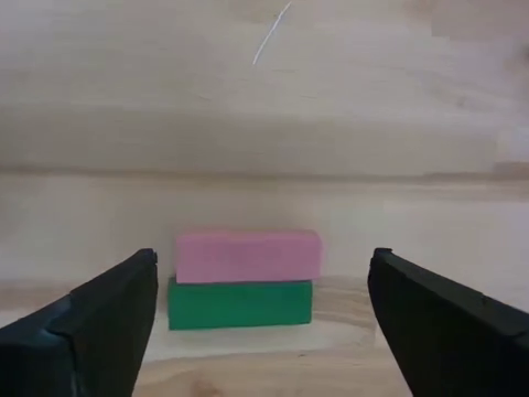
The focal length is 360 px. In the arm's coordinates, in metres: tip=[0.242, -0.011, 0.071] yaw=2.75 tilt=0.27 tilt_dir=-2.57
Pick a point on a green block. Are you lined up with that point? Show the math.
Green block: at (238, 306)
Spot straight below the gripper: (228, 218)
Gap right in the image ≈ 0.003 m
Gap up in the image ≈ -0.043 m
Image right, in the arm's axes = (cos(yaw), sin(yaw)) = (cos(2.75), sin(2.75)) = (-0.924, 0.382)
Image up, in the arm's axes = (-sin(yaw), cos(yaw)) = (-0.382, -0.924)
Move = gap right × image right + gap up × image up = 0.003 × (-0.924, 0.382) + (-0.043) × (-0.382, -0.924) = (0.014, 0.041) m
Goal = tip + move = (0.242, -0.011) + (0.014, 0.041) = (0.256, 0.030) m
Length of the move = √(0.014² + 0.041²) = 0.043 m
Lined up (within 0.02 m)? 0.043 ≥ 0.02, so no
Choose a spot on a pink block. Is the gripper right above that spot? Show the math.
Pink block: at (247, 256)
Spot straight below the gripper: (228, 218)
Gap right in the image ≈ 0.009 m
Gap up in the image ≈ -0.020 m
Image right, in the arm's axes = (cos(yaw), sin(yaw)) = (cos(2.75), sin(2.75)) = (-0.924, 0.382)
Image up, in the arm's axes = (-sin(yaw), cos(yaw)) = (-0.382, -0.924)
Move = gap right × image right + gap up × image up = 0.009 × (-0.924, 0.382) + (-0.020) × (-0.382, -0.924) = (-0.001, 0.022) m
Goal = tip + move = (0.242, -0.011) + (-0.001, 0.022) = (0.241, 0.011) m
Length of the move = √((-0.001)² + 0.022²) = 0.022 m
Lined up (within 0.02 m)? 0.022 ≥ 0.02, so no
